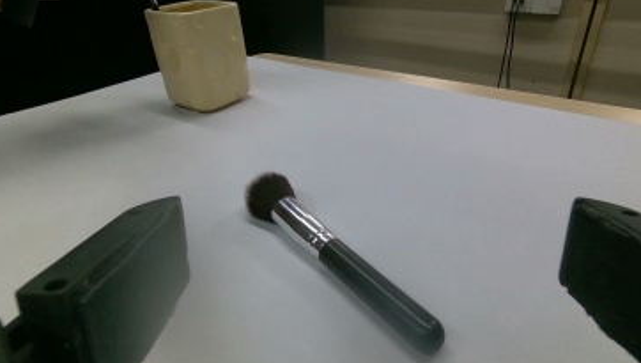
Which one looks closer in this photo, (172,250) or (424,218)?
(172,250)

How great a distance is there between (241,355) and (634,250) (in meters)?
0.16

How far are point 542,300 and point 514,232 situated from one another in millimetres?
54

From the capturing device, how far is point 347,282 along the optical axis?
0.20 meters

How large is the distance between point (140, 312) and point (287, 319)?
13.4 centimetres

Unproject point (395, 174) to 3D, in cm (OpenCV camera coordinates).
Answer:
(6.0, -0.6, 30.5)

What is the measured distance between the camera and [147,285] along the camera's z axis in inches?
2.86

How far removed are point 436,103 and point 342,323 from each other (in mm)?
308

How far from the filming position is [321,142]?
1.194ft

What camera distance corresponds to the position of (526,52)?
4.360 ft

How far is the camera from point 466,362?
167 millimetres

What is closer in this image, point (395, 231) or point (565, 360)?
point (565, 360)

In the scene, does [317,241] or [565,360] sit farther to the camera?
[317,241]

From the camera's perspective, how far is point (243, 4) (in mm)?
1123

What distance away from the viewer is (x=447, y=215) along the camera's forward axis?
256 mm

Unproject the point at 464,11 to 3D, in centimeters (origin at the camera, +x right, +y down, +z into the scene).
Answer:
(53.2, -62.7, 139.1)

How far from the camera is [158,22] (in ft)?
1.35

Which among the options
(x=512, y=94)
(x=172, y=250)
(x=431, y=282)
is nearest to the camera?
(x=172, y=250)

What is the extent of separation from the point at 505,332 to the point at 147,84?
0.56m

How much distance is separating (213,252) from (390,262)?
0.11 meters

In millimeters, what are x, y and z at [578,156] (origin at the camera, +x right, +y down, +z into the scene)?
(212, -20, 305)

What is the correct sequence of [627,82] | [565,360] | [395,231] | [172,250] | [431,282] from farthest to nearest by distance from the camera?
[627,82] → [395,231] → [431,282] → [565,360] → [172,250]

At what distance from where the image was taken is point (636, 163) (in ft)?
0.95
